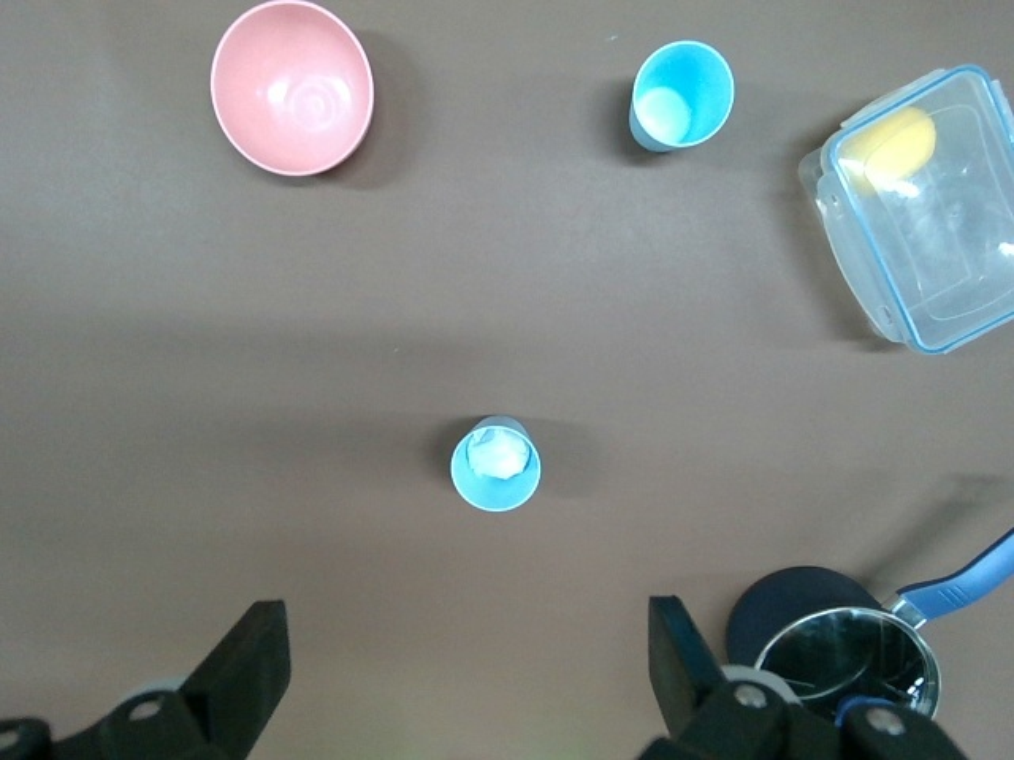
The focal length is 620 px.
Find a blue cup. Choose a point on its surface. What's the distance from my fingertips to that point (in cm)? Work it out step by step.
Where the fingertips would meet: pixel (470, 605), depth ≈ 16.4 cm
Blue cup: pixel (685, 87), depth ≈ 52.7 cm
Forward = object depth - fingertip depth = 52.7 - 16.4 = 36.3 cm
Right of the fingertips ≈ 16.2 cm
Down from the fingertips ≈ -31.5 cm
Total distance = √(forward² + right² + down²) = √(36.3² + 16.2² + (-31.5)²) = 50.7 cm
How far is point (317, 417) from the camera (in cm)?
60.1
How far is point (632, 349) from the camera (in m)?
0.58
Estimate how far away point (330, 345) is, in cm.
58.7
